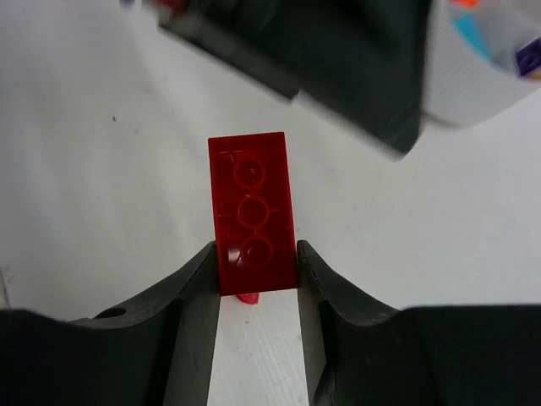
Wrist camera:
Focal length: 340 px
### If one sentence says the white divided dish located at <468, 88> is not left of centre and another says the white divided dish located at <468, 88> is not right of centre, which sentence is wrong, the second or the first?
the second

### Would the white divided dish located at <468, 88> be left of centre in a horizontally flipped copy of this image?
yes

